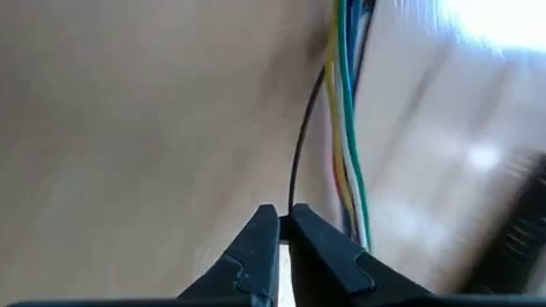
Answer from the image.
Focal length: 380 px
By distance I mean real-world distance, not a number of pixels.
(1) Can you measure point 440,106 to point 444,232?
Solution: 125 millimetres
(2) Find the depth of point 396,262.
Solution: 250 millimetres
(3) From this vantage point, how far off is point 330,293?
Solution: 66 millimetres
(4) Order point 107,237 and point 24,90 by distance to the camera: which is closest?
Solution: Point 24,90
